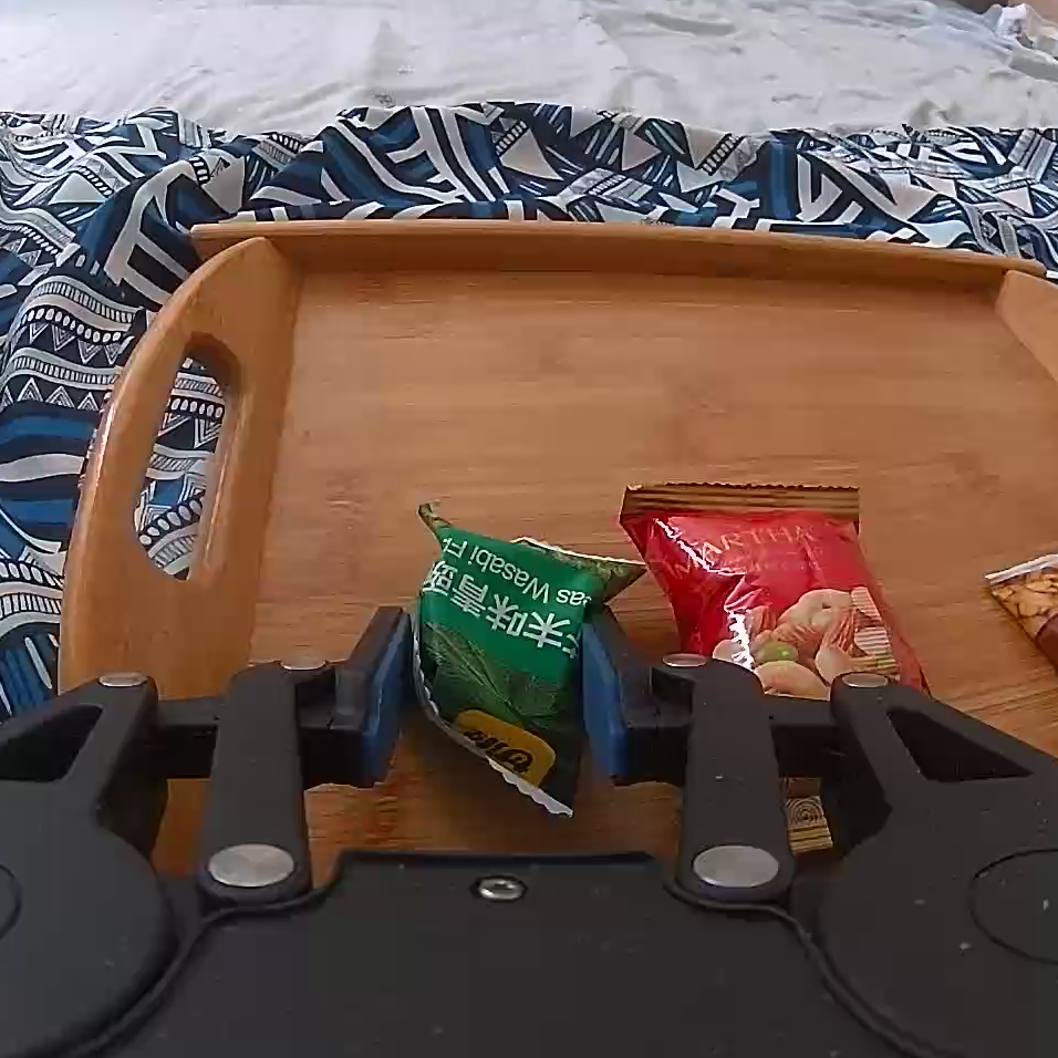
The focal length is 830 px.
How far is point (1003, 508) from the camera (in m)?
0.222
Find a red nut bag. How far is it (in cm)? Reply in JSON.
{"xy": [768, 591], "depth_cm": 14.9}
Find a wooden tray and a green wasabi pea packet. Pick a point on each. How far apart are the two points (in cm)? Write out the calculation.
Wooden tray: pixel (504, 248), depth ≈ 29.7 cm
Green wasabi pea packet: pixel (504, 654), depth ≈ 13.7 cm
Gap in the image plane ≈ 10.4 cm
Depth gap = 29.7 − 13.7 = 16.0 cm
Straight-line distance = √(gap in the image plane² + depth gap²) = √(10.4² + 16.0²) = 19.1 cm
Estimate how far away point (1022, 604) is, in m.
0.184
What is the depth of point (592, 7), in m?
0.756
